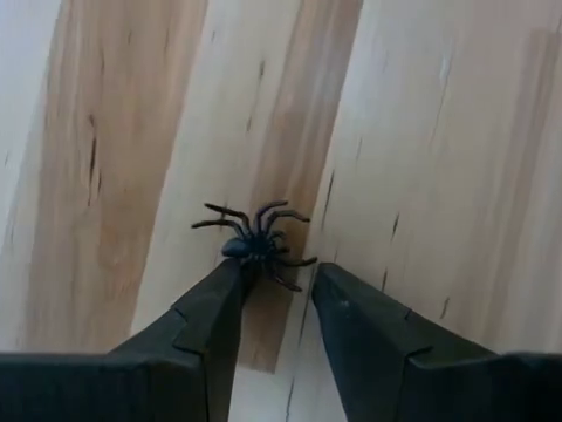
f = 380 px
Prompt: depth of the spot at (103,77)
Report lengths in millimetres.
Response: 92

Prompt: Tell me the distance from the viewpoint to the black spider seen at (254,244). Report lengths in millimetres.
Response: 93

Prompt: what depth is the spot at (286,172) at
Report lengths in millimetres.
Response: 93

